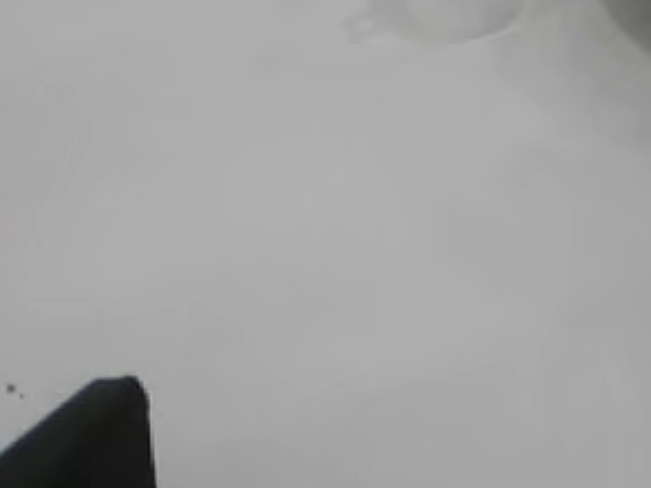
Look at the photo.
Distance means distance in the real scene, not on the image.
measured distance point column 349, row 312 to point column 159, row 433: 0.078 metres.
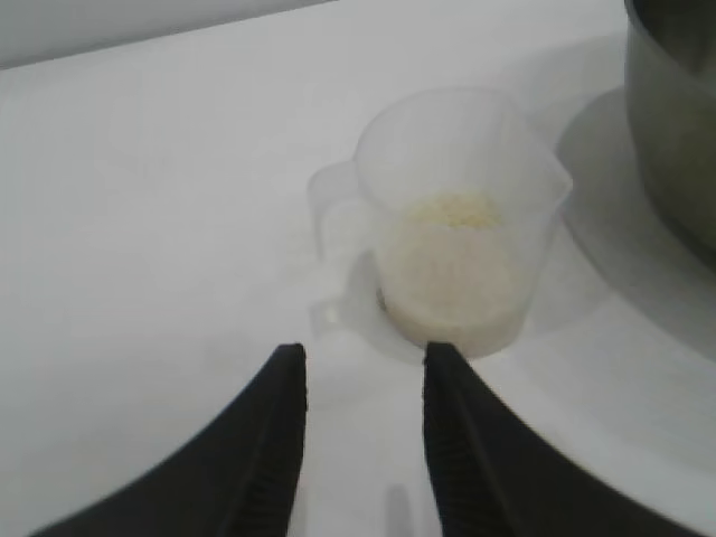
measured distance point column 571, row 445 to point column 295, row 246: 0.141 metres.
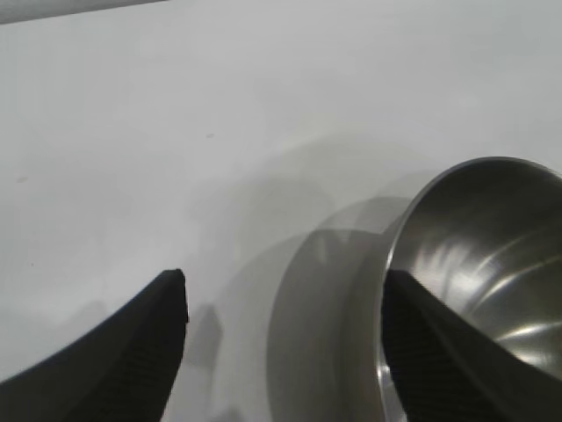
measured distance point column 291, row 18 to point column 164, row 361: 0.332 metres.
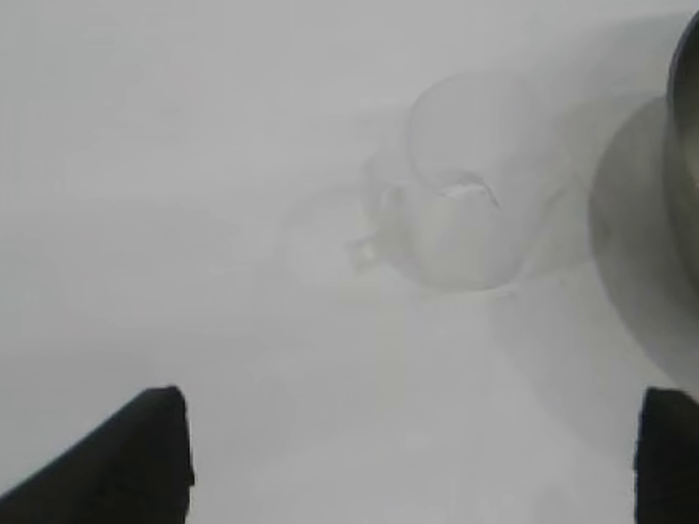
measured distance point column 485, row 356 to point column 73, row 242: 0.193 metres.
